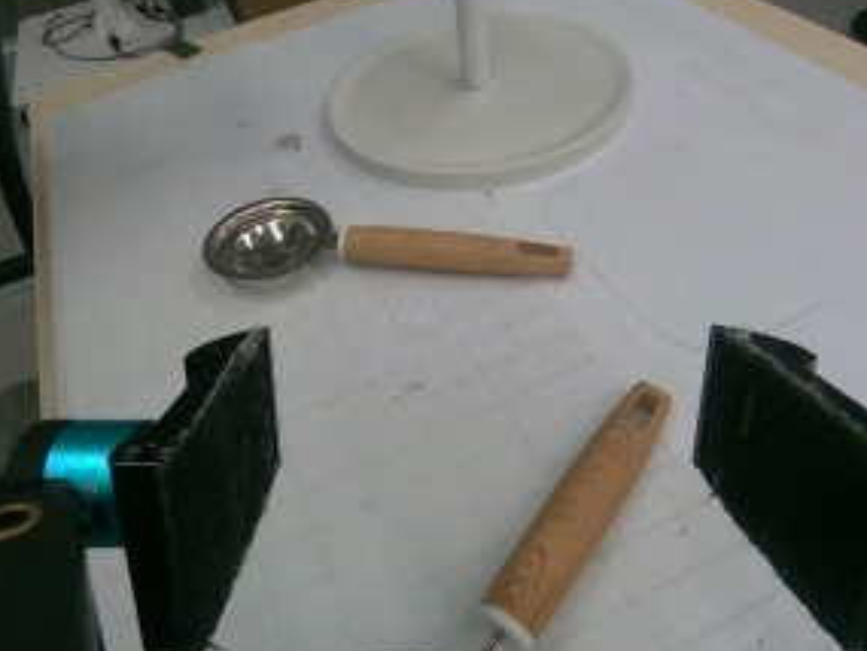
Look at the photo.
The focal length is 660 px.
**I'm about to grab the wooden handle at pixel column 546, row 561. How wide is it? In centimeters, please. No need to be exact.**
2

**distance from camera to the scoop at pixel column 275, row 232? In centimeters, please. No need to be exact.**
38

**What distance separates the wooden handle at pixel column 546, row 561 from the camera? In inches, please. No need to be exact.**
9

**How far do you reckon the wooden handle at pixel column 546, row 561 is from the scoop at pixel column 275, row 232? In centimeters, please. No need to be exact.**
25

